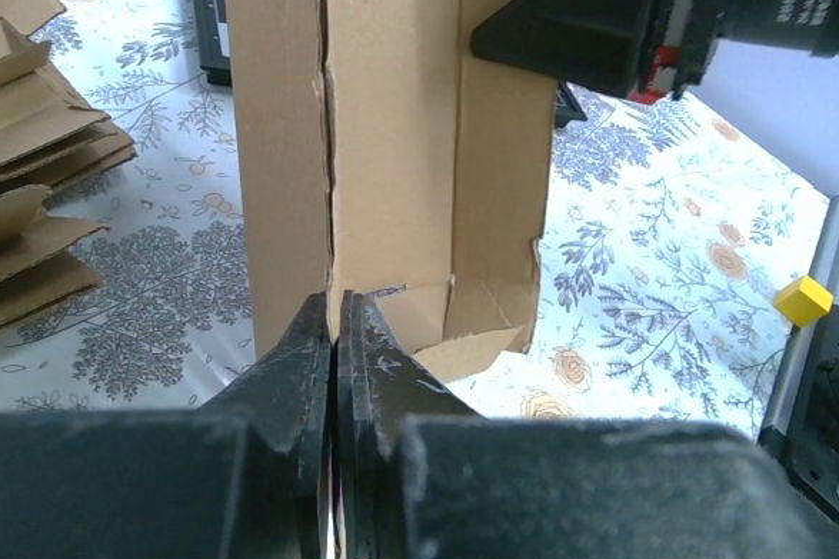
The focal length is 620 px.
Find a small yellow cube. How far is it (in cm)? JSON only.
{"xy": [802, 302], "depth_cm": 46.1}
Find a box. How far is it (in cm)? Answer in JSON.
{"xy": [393, 130], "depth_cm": 28.6}
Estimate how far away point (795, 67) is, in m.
0.611
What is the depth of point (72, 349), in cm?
26.9
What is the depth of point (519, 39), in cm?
27.1
